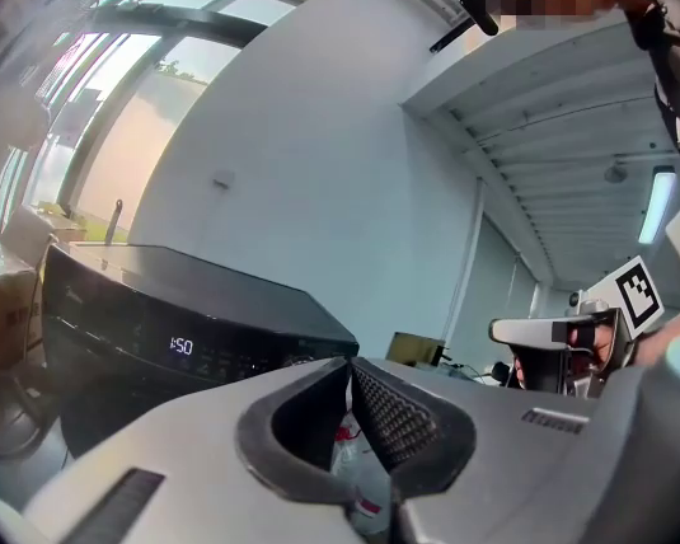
In terms of depth, which comes first from the camera: the spot at pixel <416, 244> or the spot at pixel <265, 352>?
Options: the spot at pixel <265, 352> | the spot at pixel <416, 244>

the spot at pixel <265, 352>

How far is the spot at pixel <265, 352> from the spot at pixel <412, 112>?
Options: 269.1 cm | 402.0 cm | 600.5 cm | 180.1 cm

180.1 cm

Which of the spot at pixel <381, 211> and the spot at pixel <267, 268> is at the front, depth-wise?
Options: the spot at pixel <381, 211> | the spot at pixel <267, 268>

the spot at pixel <267, 268>

Can you tell if the spot at pixel <385, 273> is more than 170 cm away from the camera?
Options: No | Yes

No

Tell me the distance from the viewpoint to the spot at pixel <412, 112>.
Options: 118.2 cm | 56.4 cm

118.2 cm

Please tell me the depth of the spot at pixel <501, 130> as seen from the camera.
Options: 111.2 cm | 77.5 cm | 159.6 cm | 54.1 cm

111.2 cm

If you measured straight from the spot at pixel <385, 273> to the spot at pixel <501, 130> with a ruler, what would you get?
Options: 169.2 cm | 310.2 cm

169.2 cm

If you stretched a string from the spot at pixel <381, 211> straight to the spot at pixel <267, 268>, how long would it be?
Options: 78.8 cm | 43.5 cm

78.8 cm

